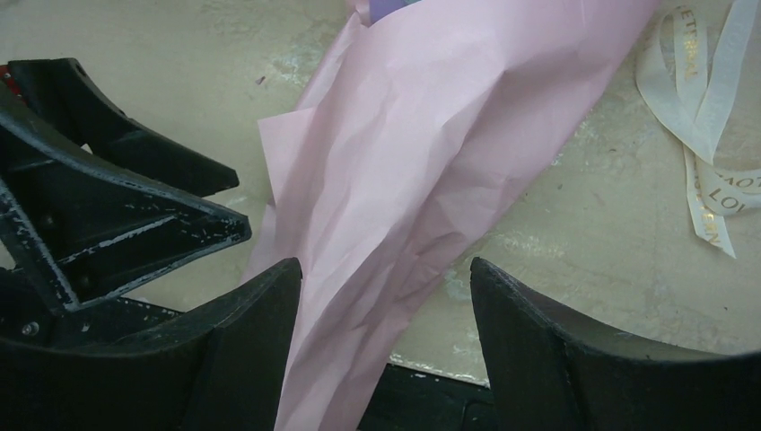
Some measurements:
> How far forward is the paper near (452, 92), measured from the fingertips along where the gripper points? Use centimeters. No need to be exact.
Estimated 12 cm.
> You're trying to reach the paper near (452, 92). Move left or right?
Pretty sure it's right.
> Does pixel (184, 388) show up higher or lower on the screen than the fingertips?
In the image, pixel (184, 388) appears lower than the fingertips.
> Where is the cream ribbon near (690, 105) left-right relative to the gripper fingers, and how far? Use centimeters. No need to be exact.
Close to 28 cm right.
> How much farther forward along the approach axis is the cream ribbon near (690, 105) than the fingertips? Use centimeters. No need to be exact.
24 cm from the fingertips.
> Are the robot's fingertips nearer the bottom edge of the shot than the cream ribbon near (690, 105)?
Yes.
